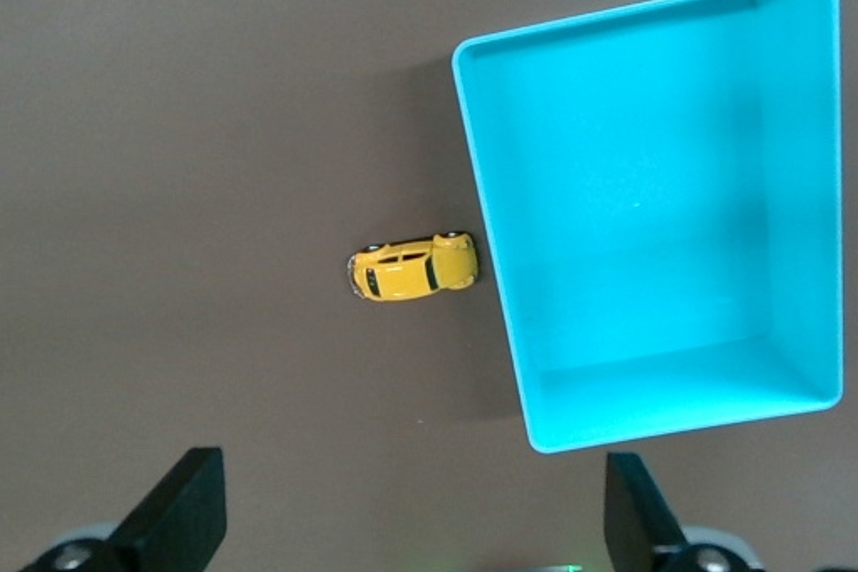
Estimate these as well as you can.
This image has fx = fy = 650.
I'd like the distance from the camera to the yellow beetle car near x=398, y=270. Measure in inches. 20.8 inches.
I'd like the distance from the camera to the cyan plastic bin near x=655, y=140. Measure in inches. 20.7 inches.
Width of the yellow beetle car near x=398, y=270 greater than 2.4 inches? Nope.
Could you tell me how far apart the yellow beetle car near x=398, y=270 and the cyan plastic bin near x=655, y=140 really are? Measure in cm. 23.3 centimeters.
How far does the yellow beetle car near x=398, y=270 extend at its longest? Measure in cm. 10.9 centimeters.
